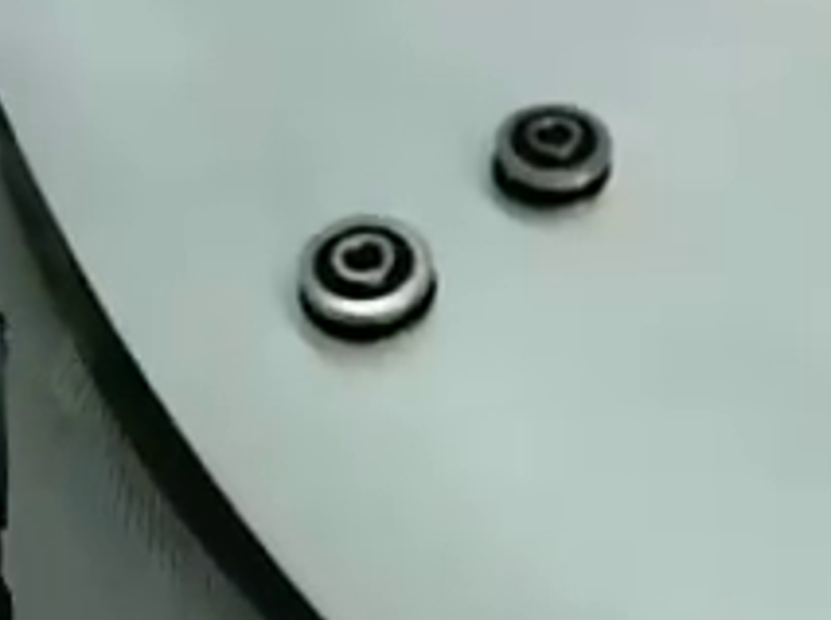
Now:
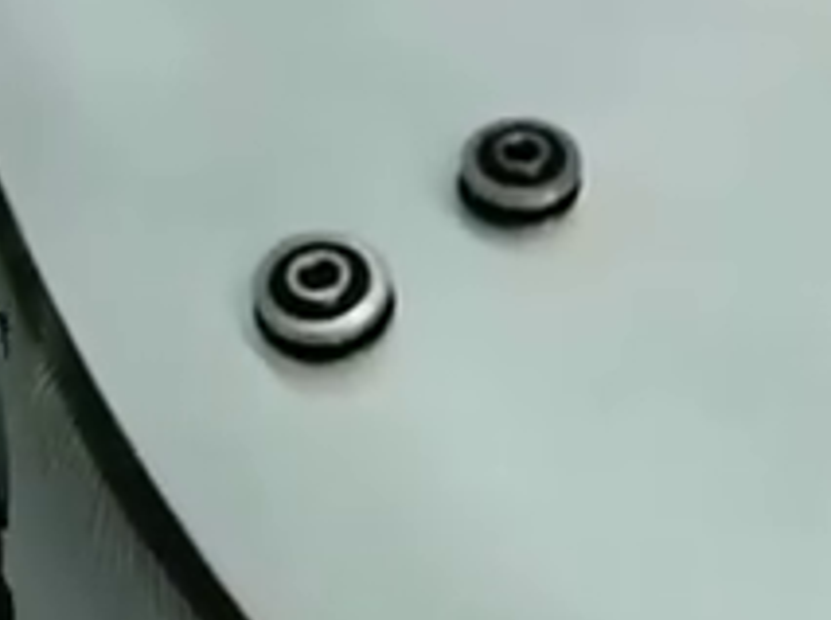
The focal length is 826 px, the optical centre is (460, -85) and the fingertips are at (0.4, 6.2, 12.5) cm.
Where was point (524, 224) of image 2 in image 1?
[558, 205]
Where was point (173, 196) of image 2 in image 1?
[203, 189]
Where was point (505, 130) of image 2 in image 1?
[536, 115]
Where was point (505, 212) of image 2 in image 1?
[539, 194]
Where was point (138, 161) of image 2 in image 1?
[173, 155]
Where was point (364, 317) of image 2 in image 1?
[407, 299]
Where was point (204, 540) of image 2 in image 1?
[262, 527]
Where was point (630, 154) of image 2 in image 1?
[653, 138]
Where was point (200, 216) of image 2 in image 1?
[235, 205]
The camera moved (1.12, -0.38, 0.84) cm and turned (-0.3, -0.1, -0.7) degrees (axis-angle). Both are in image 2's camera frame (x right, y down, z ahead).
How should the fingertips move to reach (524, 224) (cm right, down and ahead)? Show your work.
In image 1: (558, 205)
Lens distortion: small
Corrected for the turn = (558, 205) rotated by (0.3, 0.1, 0.7) degrees = (556, 201)
Parallax in x = 556 - 524 = 32 px
Pixels from centre = 556 - 460 = 96 px
Depth = (focal length * move right - pixels from centre * move ahead) / parallax = (826 * 1.12 - 96 * 0.84) / 32 = (925.12 - 80.64) / 32 = 844.48 / 32 = 26.4 cm
Right of the camera ≈ 2.2 cm
Down from the camera ≈ 10.4 cm
From the fingertips = (right, down, depth) - fingertips = (2.2, 10.4, 26.4) - (0.4, 6.2, 12.5) = (1.8, 4.2, 13.9) cm
Between the fingers? no
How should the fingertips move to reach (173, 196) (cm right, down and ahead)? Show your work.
In image 1: (203, 189)
Lens distortion: too large to triangulate
Depth by eye ≈ 27.9 cm
Right of the camera ≈ -10.6 cm
Down from the camera ≈ 10.4 cm
From the fingertips = (right, down, depth) - fingertips = (-10.6, 10.4, 27.9) - (0.4, 6.2, 12.5) = (-11.0, 4.2, 15.4) cm
Between the fingers? no
